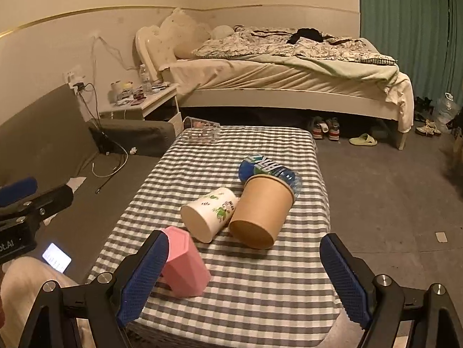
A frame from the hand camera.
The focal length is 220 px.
> Grasp planning: width of the brown paper cup at x=265, y=202, in metres? Just the number.
0.074
> How long is the brown paper cup at x=265, y=202, in metres? Just the number.
0.115
